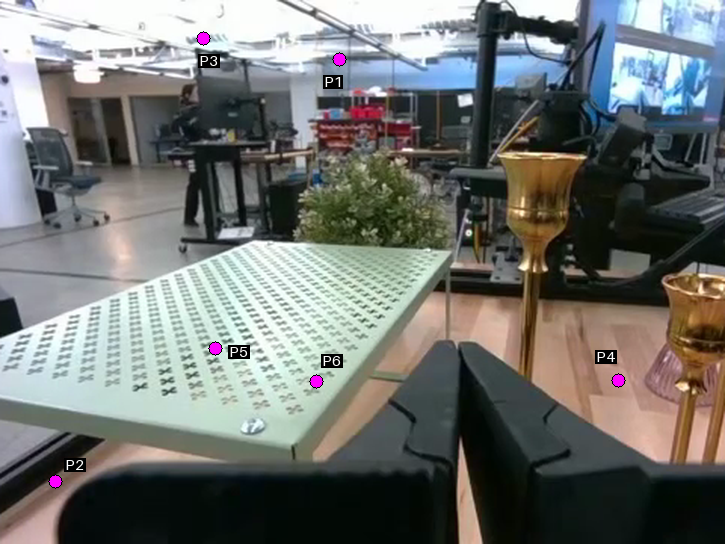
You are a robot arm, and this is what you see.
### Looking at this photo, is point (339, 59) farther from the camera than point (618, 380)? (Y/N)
Y.

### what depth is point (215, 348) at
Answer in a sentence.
Its depth is about 28.2 centimeters.

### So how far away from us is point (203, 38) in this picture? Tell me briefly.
Roughly 457.1 centimeters.

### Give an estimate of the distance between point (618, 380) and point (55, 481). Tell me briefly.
roughly 51.4 centimeters

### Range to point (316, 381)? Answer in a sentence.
It's about 23.9 centimeters away.

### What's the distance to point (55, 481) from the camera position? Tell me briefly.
40.5 centimeters from the camera.

